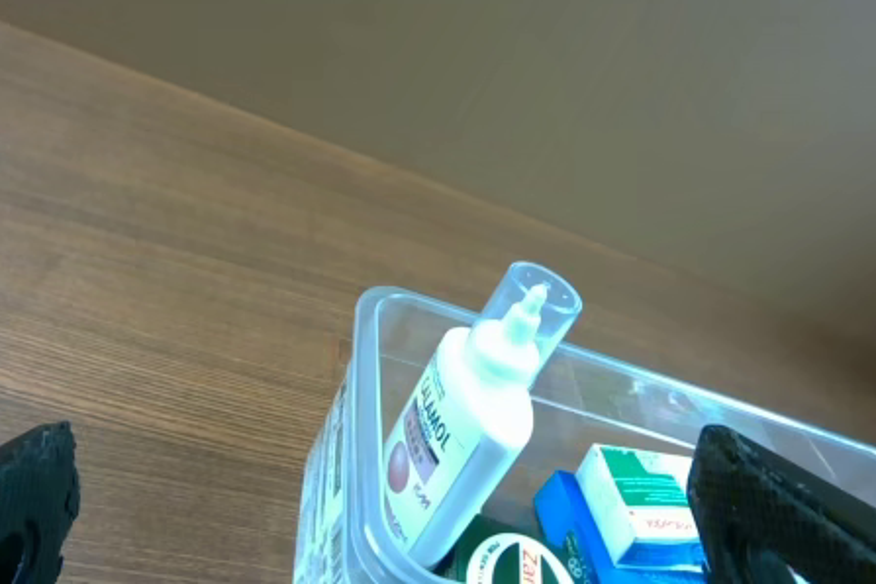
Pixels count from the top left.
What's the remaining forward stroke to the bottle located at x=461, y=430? Looks like 10.6 centimeters.
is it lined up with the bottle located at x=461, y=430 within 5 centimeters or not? No
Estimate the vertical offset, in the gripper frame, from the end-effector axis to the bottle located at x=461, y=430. Move the gripper 9.4 centimeters down.
